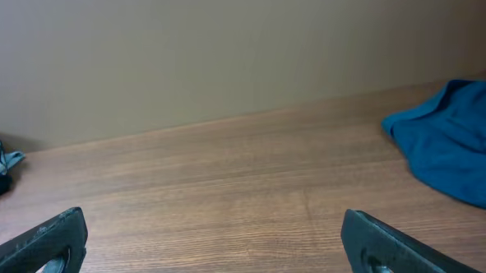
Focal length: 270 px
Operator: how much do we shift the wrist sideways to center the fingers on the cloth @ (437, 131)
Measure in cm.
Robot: 31.9 right
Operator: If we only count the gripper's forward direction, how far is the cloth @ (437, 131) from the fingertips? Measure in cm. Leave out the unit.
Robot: 28.1
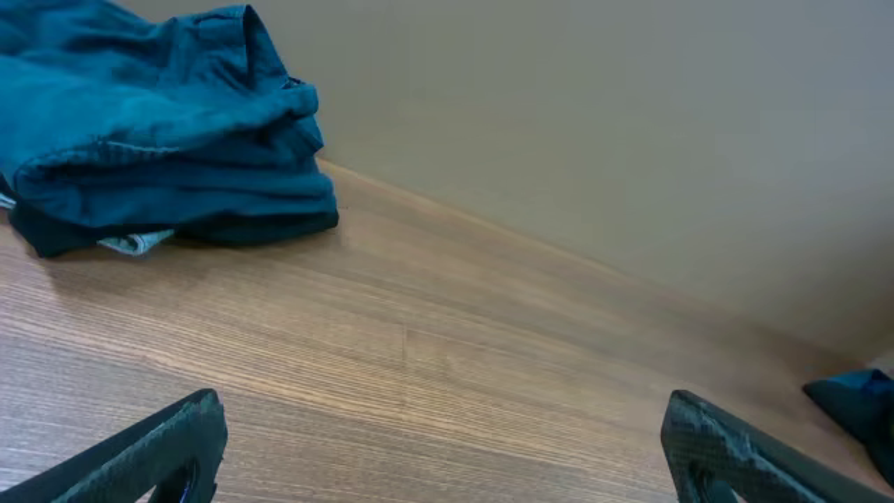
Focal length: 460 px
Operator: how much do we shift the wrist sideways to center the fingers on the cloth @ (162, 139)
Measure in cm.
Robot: 17.9 left
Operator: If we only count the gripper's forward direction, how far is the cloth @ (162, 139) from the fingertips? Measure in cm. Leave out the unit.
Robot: 21.5
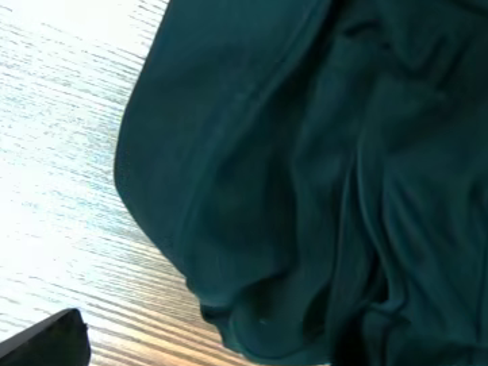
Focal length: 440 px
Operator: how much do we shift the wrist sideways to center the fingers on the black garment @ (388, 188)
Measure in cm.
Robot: 4.1 right
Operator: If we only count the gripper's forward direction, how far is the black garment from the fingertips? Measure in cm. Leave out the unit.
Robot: 11.5
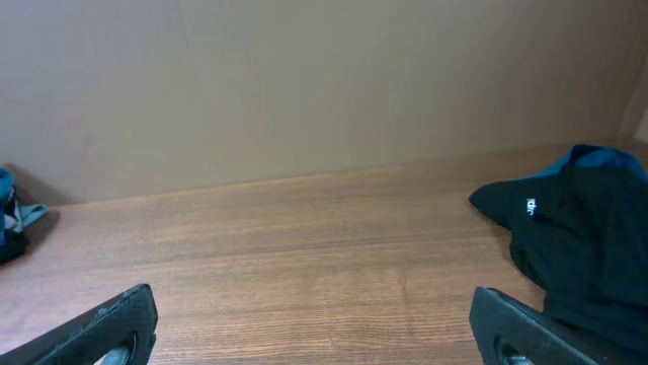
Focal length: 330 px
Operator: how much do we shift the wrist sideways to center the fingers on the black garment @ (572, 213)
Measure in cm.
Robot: 28.0 right
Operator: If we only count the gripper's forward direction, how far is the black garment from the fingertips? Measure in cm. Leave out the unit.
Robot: 24.7
